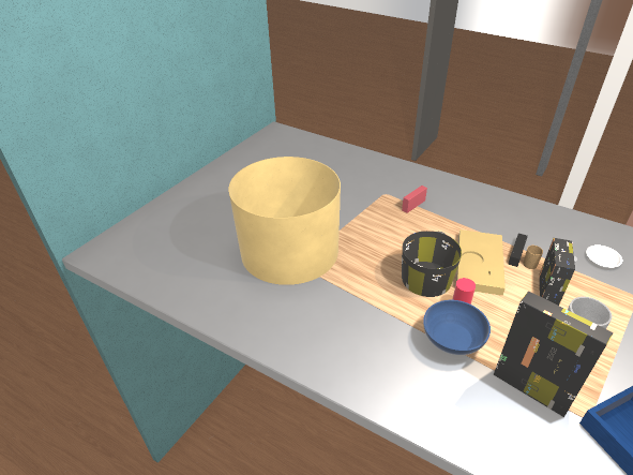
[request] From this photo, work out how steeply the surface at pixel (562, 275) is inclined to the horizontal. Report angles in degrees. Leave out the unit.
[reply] 90
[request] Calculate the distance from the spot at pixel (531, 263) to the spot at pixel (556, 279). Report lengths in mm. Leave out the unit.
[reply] 112
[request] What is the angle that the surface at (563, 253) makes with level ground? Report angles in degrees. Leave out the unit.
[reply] 0
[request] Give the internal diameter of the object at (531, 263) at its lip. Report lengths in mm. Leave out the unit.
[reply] 29
